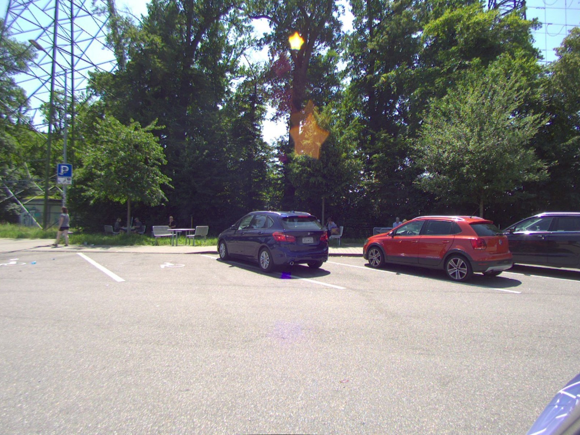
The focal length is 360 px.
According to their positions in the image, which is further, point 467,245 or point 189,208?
point 189,208

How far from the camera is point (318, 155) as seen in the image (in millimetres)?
17798

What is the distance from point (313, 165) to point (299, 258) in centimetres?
961

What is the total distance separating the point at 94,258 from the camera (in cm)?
1160

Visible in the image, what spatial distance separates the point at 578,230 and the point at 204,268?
9.51 meters

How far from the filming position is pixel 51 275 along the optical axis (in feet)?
27.2

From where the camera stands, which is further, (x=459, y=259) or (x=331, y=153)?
(x=331, y=153)

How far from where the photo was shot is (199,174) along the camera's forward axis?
26597 millimetres

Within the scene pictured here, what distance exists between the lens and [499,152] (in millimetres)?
16396

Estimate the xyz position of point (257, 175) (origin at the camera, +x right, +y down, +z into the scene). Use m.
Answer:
(-2.51, -3.15, 27.88)

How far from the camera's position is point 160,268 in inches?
375

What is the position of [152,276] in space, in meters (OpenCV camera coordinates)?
(-3.23, 1.32, 8.39)

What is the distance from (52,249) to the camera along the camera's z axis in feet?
46.4

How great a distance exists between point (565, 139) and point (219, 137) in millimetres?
23673

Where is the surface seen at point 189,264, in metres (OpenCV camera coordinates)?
(-2.93, 1.32, 10.41)

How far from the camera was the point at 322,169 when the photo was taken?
17574mm

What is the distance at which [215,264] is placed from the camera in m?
10.4

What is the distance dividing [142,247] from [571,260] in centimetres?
1453

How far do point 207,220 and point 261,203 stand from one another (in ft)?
14.8

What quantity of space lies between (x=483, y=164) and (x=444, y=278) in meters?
9.86

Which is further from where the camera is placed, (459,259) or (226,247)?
(226,247)

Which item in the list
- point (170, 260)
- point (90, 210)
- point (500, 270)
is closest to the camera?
point (500, 270)

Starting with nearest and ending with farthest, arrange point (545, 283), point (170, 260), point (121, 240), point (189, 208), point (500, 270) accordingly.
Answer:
point (545, 283) → point (500, 270) → point (170, 260) → point (121, 240) → point (189, 208)
